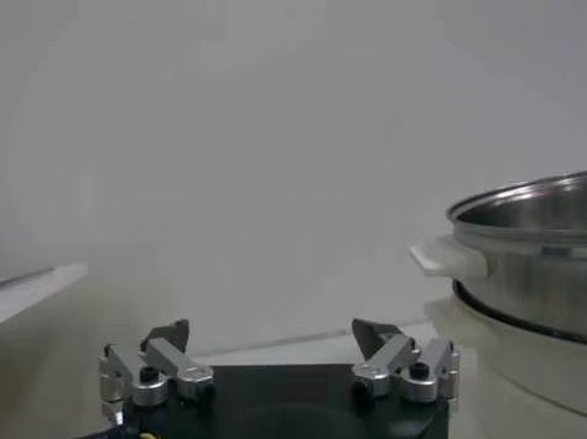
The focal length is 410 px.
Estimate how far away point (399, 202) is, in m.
0.645
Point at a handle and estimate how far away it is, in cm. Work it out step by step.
Pixel: (446, 257)
Edges: (414, 257), (484, 257)
Apparent span = 484 - 414 = 70 px
Real span ≈ 5.6 cm
Distance = focal length × real span / apparent span = 410 × 5.6 / 70 = 32.8 cm
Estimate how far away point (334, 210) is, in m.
0.659
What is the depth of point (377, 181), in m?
0.645
